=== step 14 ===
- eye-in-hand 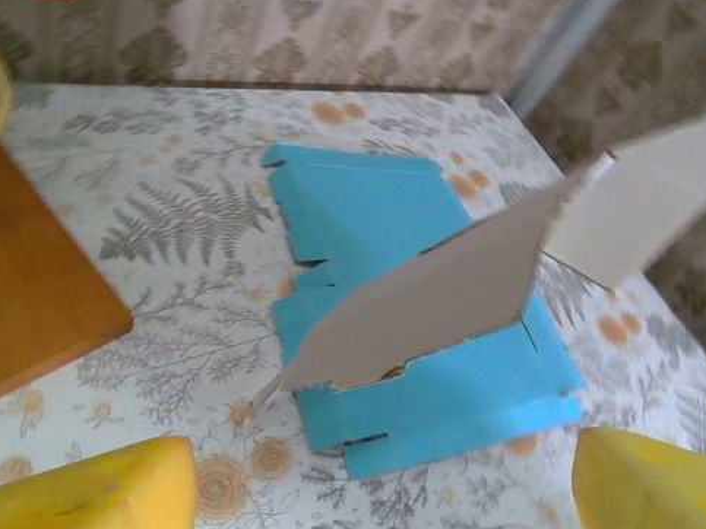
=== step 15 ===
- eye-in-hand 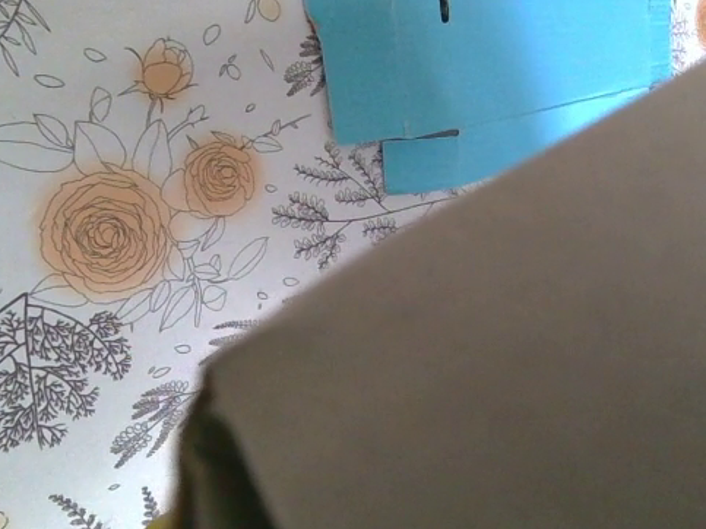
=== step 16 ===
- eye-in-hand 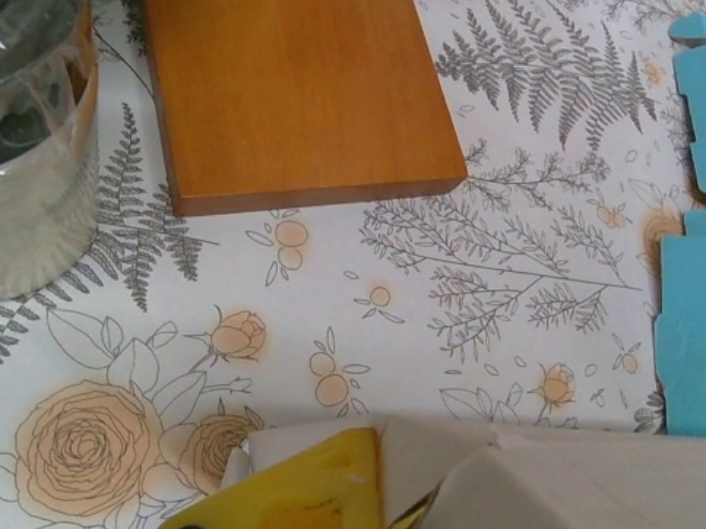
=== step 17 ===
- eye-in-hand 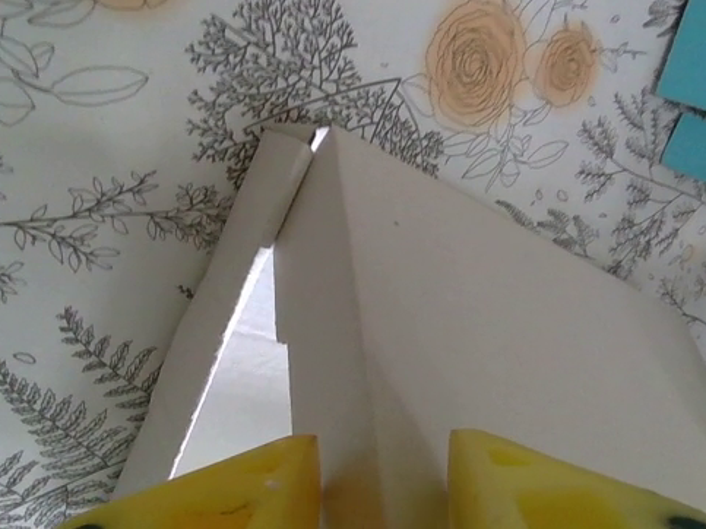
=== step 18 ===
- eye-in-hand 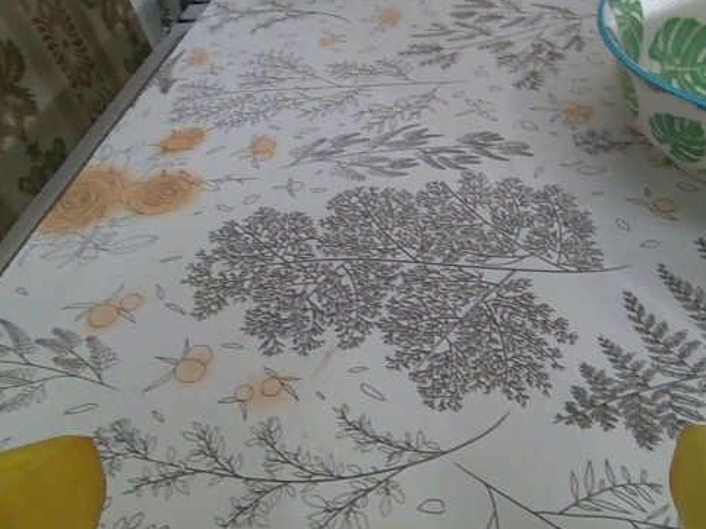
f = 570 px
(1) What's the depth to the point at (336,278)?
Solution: 0.213 m
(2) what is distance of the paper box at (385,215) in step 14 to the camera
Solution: 0.573 m
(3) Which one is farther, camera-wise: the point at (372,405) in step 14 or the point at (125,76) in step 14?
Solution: The point at (125,76) in step 14
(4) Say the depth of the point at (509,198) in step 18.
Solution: 0.225 m
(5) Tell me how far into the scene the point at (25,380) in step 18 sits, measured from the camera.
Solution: 0.205 m
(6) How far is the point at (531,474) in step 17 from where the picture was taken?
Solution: 0.074 m
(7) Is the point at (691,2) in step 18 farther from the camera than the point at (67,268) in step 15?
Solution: Yes
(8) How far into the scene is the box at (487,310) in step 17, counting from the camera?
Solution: 0.140 m
